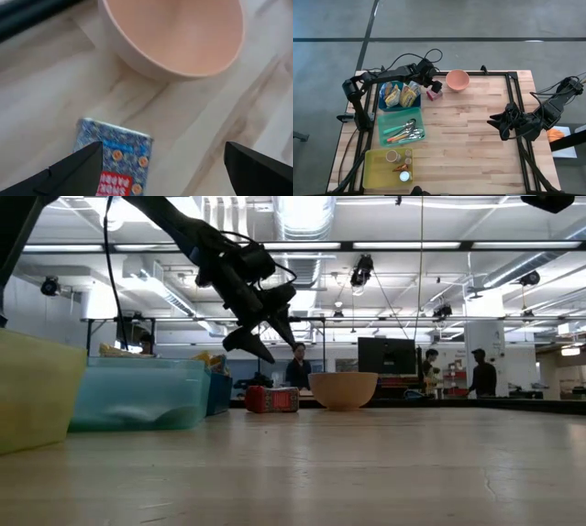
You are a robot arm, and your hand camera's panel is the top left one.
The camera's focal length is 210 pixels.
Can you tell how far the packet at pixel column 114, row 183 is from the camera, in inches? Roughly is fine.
6
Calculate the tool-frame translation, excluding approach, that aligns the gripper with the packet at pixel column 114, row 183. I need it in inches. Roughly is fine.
1 left, then 2 down
